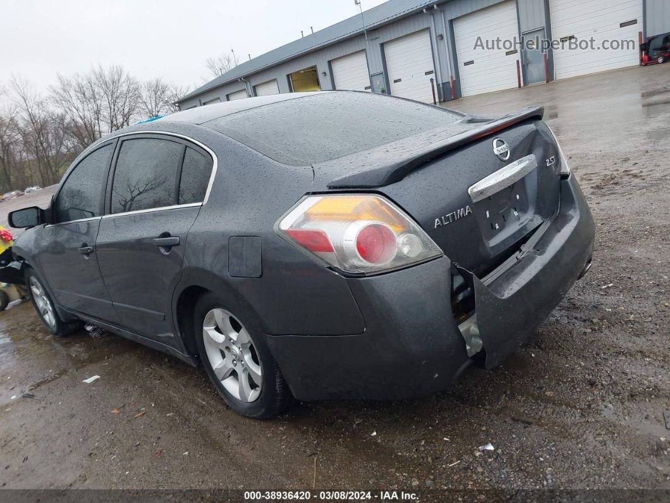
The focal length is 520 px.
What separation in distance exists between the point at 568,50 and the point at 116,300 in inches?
894

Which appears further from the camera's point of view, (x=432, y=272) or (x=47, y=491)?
(x=47, y=491)

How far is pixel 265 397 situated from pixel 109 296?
1550 mm

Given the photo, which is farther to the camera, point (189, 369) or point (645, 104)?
point (645, 104)

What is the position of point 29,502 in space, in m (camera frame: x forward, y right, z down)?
(2.48, -1.46, 1.20)

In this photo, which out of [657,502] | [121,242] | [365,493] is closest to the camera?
[657,502]

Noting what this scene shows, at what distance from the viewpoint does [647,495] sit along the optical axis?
5.84 ft

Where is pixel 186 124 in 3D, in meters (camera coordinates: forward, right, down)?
(2.86, -0.82, -0.70)

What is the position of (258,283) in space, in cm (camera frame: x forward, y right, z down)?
(220, -32, 13)

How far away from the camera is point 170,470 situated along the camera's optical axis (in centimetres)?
250

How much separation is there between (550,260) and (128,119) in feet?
187

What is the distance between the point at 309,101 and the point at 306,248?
4.82 ft

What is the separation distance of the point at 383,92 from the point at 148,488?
2825 cm

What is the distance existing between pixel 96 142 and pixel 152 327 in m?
1.59

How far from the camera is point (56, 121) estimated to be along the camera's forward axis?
52.5 metres

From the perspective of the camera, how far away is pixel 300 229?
6.77 ft

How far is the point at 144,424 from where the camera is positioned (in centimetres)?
295

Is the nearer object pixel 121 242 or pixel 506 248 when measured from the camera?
pixel 506 248

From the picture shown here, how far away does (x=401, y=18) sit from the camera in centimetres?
2598

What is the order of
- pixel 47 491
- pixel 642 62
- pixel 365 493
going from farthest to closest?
1. pixel 642 62
2. pixel 47 491
3. pixel 365 493

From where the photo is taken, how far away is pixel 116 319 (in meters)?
3.53

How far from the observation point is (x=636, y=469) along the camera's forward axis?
74.6 inches

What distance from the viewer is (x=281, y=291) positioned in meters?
2.14
